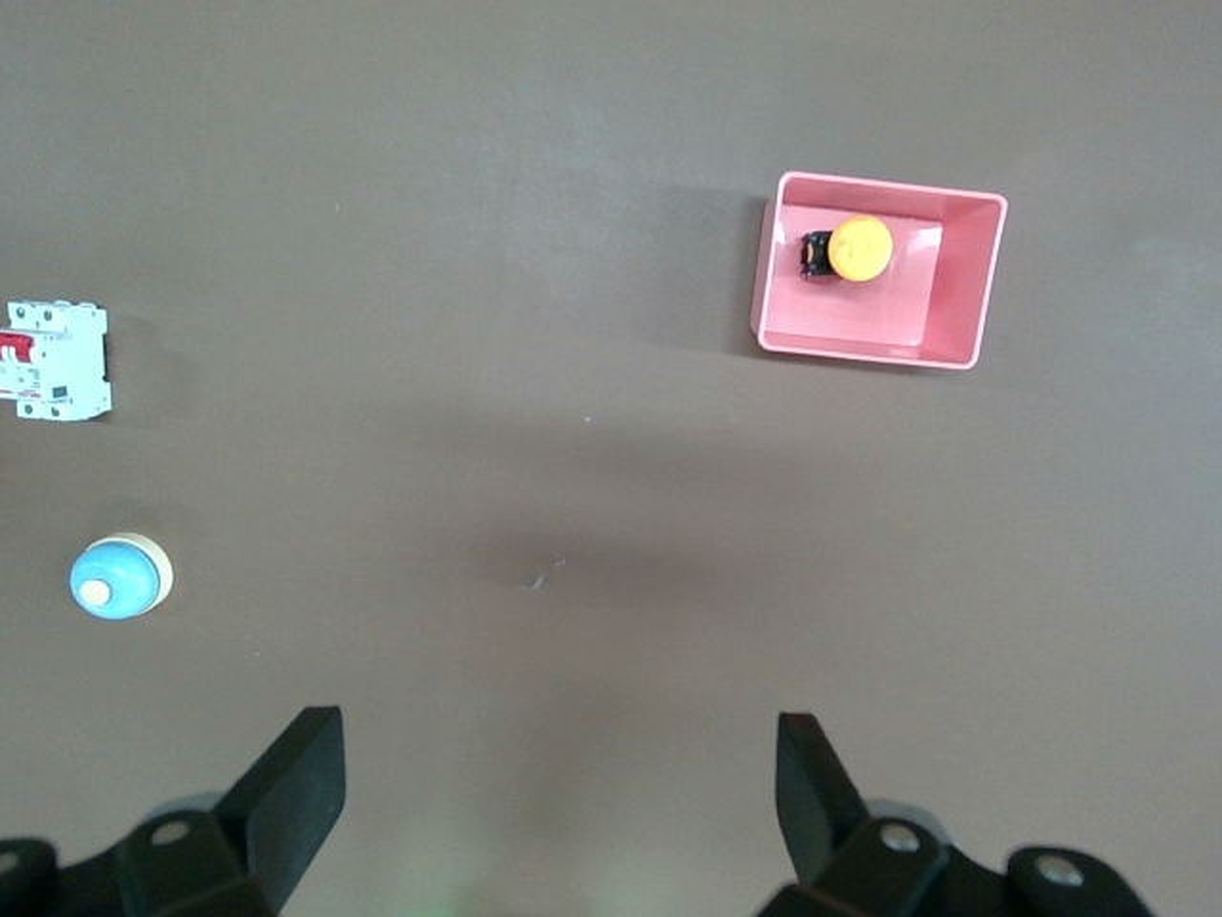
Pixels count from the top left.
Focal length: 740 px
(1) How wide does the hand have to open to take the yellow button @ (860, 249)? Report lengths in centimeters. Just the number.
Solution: 3.9
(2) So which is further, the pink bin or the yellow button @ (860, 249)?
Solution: pink bin
